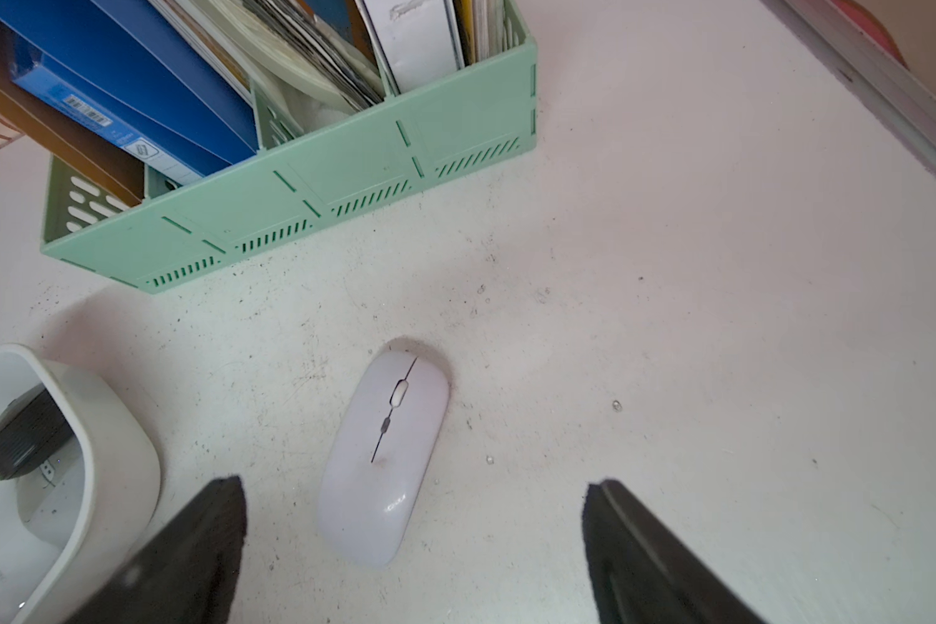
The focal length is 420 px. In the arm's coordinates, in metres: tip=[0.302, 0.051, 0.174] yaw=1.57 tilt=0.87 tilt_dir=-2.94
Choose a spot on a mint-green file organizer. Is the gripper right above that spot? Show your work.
Mint-green file organizer: at (452, 127)
Going straight down, the gripper lands at: (492, 470)
Error right in the image ≈ -0.009 m
Error up in the image ≈ 0.184 m
Image right, in the arm's axes = (cos(yaw), sin(yaw)) = (cos(1.57), sin(1.57)) = (0.001, 1.000)
Image up, in the arm's axes = (-sin(yaw), cos(yaw)) = (-1.000, 0.001)
Move = error right × image right + error up × image up = -0.009 × (0.001, 1.000) + 0.184 × (-1.000, 0.001) = (-0.184, -0.009) m
Target = tip + move = (0.302, 0.051) + (-0.184, -0.009) = (0.118, 0.042) m
Distance to move = √((-0.184)² + (-0.009)²) = 0.184 m
Lined up (within 0.02 m)? 0.184 ≥ 0.02, so no
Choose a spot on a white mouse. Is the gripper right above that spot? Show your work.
White mouse: at (381, 450)
Going straight down, the gripper lands at: (492, 470)
Error right in the image ≈ -0.061 m
Error up in the image ≈ 0.010 m
Image right, in the arm's axes = (cos(yaw), sin(yaw)) = (cos(1.57), sin(1.57)) = (0.001, 1.000)
Image up, in the arm's axes = (-sin(yaw), cos(yaw)) = (-1.000, 0.001)
Move = error right × image right + error up × image up = -0.061 × (0.001, 1.000) + 0.010 × (-1.000, 0.001) = (-0.010, -0.061) m
Target = tip + move = (0.302, 0.051) + (-0.010, -0.061) = (0.292, -0.010) m
Distance to move = √((-0.010)² + (-0.061)²) = 0.062 m
Lined up (within 0.02 m)? 0.062 ≥ 0.02, so no
